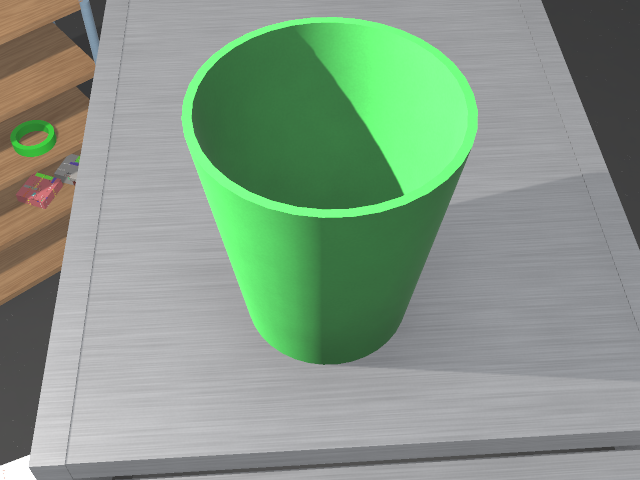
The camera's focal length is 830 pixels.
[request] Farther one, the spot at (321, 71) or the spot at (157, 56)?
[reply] The spot at (157, 56).
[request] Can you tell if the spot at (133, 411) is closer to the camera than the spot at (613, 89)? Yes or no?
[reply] yes
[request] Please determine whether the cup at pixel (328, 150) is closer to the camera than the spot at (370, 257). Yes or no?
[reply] no
